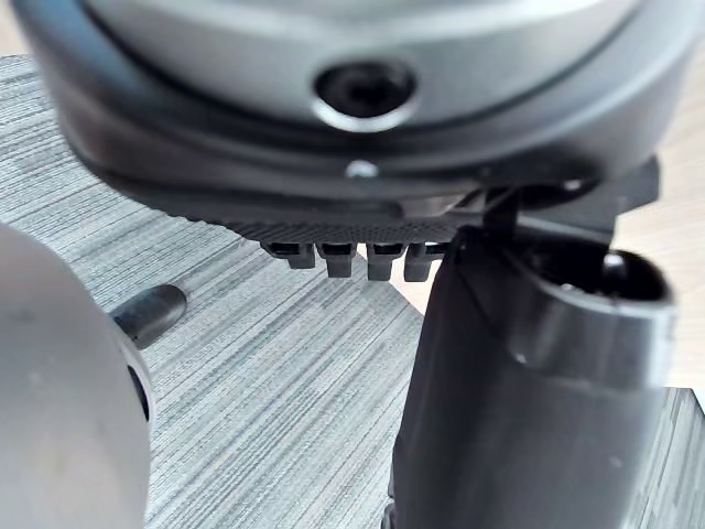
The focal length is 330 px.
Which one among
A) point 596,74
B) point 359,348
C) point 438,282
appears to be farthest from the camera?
point 359,348

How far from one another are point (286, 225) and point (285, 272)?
21.98 inches

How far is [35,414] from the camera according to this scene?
0.443 feet

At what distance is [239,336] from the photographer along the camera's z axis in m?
0.558

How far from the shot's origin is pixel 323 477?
0.573 meters

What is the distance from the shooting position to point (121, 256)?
1.649ft

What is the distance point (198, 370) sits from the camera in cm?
52.1

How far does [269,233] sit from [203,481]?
561mm

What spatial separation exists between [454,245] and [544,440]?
0.114ft

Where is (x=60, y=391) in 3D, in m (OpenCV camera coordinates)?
(-0.140, 0.049, 0.149)

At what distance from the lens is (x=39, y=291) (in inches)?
6.45

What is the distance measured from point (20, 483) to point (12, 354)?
52mm

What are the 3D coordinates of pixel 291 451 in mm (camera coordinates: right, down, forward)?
(-128, 284, 558)

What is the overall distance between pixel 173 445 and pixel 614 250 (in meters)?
0.597

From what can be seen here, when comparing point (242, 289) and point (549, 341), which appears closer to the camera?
point (549, 341)

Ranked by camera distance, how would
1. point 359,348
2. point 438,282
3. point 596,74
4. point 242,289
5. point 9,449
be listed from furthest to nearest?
point 359,348
point 242,289
point 9,449
point 438,282
point 596,74

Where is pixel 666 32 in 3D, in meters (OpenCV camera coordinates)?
(0.034, -0.028, 0.035)

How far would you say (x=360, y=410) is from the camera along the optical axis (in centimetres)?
62.9

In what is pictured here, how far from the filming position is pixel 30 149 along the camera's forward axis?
46.8 centimetres

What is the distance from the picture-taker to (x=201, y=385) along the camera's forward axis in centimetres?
51.9

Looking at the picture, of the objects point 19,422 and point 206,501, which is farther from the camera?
point 206,501

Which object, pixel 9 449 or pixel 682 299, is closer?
pixel 9 449

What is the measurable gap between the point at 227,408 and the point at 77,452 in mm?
407
